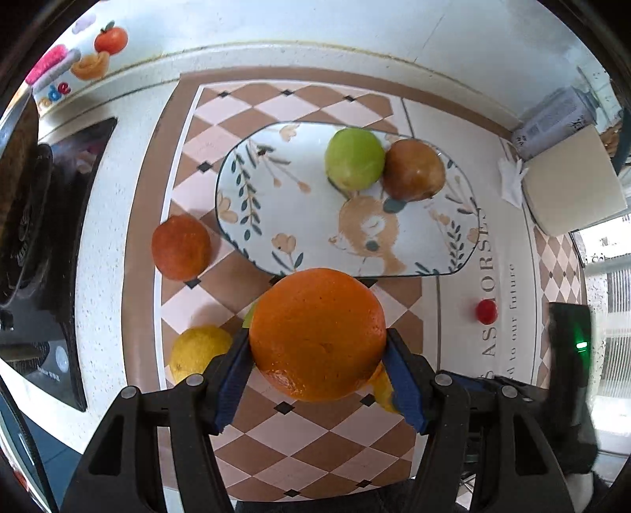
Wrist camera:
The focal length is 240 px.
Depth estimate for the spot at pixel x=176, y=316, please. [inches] 7.7 inches
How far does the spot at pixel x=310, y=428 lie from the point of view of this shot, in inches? 7.8 inches
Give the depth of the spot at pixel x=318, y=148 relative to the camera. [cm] 22.9 centimeters
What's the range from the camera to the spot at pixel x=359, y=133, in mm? 187 millimeters
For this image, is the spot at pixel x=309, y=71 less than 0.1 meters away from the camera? No
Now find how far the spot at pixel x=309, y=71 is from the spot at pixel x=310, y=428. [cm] 43.9 centimeters
